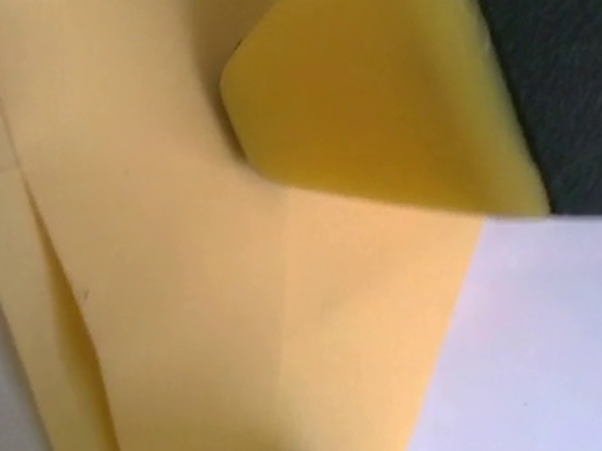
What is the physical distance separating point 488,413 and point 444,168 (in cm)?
6.5

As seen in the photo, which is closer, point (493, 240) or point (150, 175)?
point (150, 175)

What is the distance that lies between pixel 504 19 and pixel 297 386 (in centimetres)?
5.6

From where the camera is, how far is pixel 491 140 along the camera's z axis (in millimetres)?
65

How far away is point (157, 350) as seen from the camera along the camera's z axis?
8.6 centimetres

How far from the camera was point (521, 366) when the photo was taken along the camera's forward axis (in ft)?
0.41

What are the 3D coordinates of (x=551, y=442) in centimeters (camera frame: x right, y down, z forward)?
(4.6, 4.0, 12.8)

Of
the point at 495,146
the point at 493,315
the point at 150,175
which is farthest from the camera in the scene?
the point at 493,315

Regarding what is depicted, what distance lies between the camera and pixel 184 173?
0.292ft

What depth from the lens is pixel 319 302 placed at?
100 mm

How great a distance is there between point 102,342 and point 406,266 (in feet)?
0.16

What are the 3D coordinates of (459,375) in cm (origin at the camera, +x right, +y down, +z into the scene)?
(2.6, 2.4, 11.5)

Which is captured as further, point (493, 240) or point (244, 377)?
point (493, 240)

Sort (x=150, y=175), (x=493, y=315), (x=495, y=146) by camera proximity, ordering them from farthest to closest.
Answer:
(x=493, y=315), (x=150, y=175), (x=495, y=146)

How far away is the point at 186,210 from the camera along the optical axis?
3.50 inches

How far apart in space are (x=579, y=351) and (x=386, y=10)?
3.63 inches

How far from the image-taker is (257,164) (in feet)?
0.30

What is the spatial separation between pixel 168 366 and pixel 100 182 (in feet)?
0.08

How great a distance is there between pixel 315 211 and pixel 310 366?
0.070ft

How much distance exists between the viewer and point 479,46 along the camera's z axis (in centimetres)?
6.3

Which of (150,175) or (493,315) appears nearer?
(150,175)

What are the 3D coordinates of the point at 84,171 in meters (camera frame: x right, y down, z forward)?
(-0.024, -0.006, 0.082)

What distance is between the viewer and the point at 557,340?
13.0 cm
